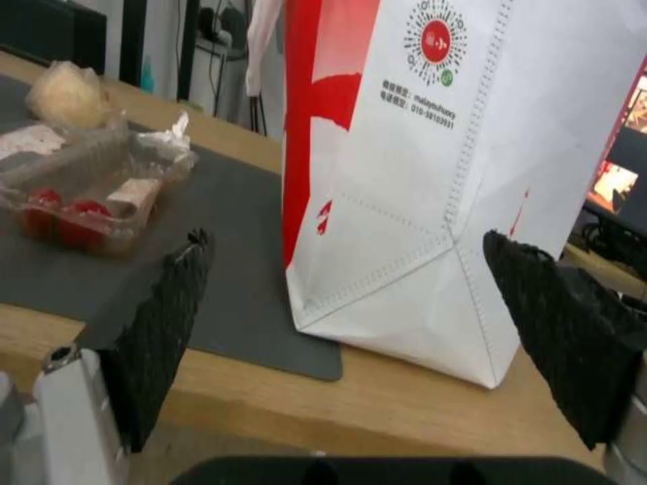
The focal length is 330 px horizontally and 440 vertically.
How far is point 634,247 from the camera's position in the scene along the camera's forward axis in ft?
3.550

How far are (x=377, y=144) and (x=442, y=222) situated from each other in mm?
71

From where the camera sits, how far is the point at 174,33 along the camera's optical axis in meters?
1.247

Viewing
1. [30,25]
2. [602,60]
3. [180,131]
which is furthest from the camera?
[30,25]

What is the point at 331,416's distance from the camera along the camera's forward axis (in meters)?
0.254

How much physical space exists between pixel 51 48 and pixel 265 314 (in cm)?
65.1

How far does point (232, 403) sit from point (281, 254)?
6.70 inches

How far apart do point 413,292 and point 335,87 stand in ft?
0.464

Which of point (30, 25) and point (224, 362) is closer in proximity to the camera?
point (224, 362)

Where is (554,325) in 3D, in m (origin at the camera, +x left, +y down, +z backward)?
(-0.065, 0.017, -0.091)

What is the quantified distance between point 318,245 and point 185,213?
183 millimetres

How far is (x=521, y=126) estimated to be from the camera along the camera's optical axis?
9.56 inches

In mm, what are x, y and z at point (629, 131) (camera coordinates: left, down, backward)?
(-975, -270, -1029)

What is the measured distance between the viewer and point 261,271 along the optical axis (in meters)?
0.341

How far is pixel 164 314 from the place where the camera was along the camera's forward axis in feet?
0.302

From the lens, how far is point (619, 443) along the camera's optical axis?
7.8cm

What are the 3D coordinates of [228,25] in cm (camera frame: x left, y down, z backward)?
(60.3, -104.9, -207.9)

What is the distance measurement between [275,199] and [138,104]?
35.5 cm

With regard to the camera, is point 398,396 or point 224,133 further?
point 224,133

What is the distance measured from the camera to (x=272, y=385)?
0.250 metres

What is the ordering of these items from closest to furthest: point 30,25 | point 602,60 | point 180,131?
point 602,60, point 180,131, point 30,25

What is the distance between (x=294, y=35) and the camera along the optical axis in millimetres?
285

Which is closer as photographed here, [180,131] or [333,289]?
[333,289]
